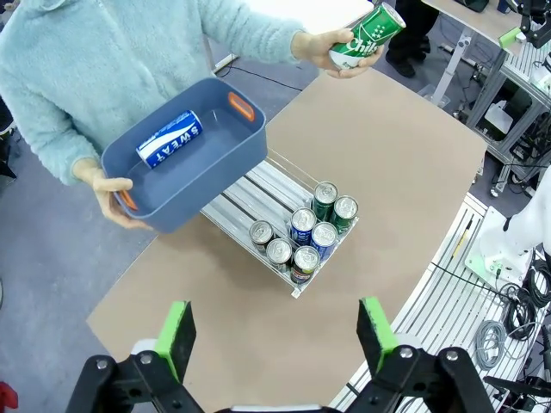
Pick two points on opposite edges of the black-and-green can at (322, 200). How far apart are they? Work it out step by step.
Real span ≈ 4.6 cm
Edges: (312, 199), (334, 203)
Span in pixels = √((334 - 312)² + (203 - 199)²) = 22 px
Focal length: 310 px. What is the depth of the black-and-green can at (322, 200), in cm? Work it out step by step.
Distance from the camera = focal length × real span / span in pixels = 310 × 4.6 / 22 = 64.8 cm
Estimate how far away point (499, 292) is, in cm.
77.1
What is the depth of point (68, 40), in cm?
42.4
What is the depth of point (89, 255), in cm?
167.7
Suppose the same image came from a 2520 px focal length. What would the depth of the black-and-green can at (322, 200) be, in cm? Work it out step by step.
Distance from the camera = focal length × real span / span in pixels = 2520 × 4.6 / 22 = 526.9 cm
